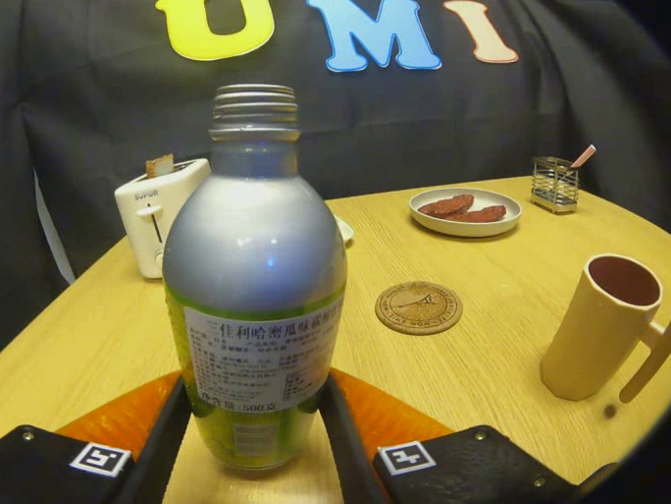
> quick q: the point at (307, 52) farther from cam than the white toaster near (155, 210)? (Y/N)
Y
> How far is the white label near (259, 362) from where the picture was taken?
roughly 0.093 metres
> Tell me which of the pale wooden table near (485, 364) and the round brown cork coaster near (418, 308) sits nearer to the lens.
the pale wooden table
